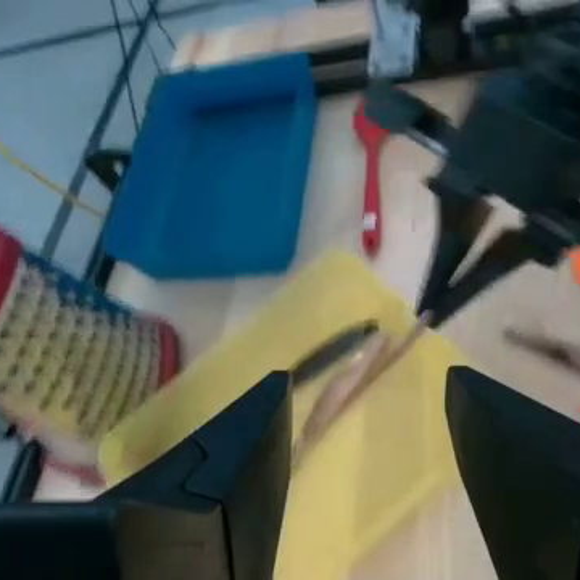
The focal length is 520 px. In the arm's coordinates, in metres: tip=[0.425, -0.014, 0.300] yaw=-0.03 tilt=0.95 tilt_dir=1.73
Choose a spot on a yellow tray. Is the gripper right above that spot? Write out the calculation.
Yellow tray: at (218, 372)
Where the gripper would land: (450, 555)
Error right in the image: about -0.168 m
Error up in the image: about 0.138 m
Image right, in the arm's axes = (cos(yaw), sin(yaw)) = (cos(-0.03), sin(-0.03)) = (1.000, -0.030)
Image up, in the arm's axes = (-sin(yaw), cos(yaw)) = (0.030, 1.000)
Move = error right * image right + error up * image up = -0.168 * (1.000, -0.030) + 0.138 * (0.030, 1.000) = (-0.164, 0.143) m
New position = tip + move = (0.425, -0.014) + (-0.164, 0.143) = (0.261, 0.129) m
Distance to move = sqrt((-0.164)^2 + 0.143^2) = 0.218 m
Lined up (within 0.02 m)? 0.218 >= 0.02, so no
